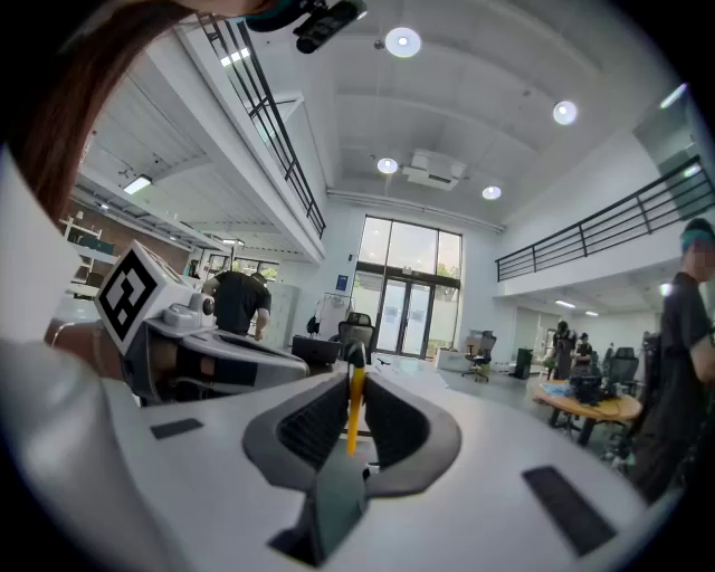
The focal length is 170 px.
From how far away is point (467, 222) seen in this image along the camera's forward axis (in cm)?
449.0

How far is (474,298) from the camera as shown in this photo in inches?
168.95

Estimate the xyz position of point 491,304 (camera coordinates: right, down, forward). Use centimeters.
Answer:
(389.2, 54.9, 422.2)

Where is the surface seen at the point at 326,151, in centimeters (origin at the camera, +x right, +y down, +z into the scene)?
(-76.4, -319.2, 334.3)

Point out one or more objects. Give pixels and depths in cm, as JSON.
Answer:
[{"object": "office chair", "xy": [354, 330], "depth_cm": 196.8}]

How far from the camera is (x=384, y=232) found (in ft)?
15.744

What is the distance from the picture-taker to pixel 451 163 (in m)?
3.210

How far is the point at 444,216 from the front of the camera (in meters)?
4.494

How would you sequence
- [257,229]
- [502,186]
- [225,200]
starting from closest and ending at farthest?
1. [225,200]
2. [257,229]
3. [502,186]

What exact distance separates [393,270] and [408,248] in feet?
2.722

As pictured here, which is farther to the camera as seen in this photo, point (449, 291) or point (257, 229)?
point (449, 291)

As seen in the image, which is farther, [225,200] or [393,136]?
[393,136]

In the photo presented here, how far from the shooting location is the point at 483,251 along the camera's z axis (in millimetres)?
4507

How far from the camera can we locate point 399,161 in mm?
3798

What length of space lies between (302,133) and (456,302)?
18.333ft

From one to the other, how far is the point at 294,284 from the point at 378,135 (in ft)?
14.121

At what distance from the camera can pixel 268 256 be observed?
4.493 meters

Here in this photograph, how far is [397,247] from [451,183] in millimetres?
2320
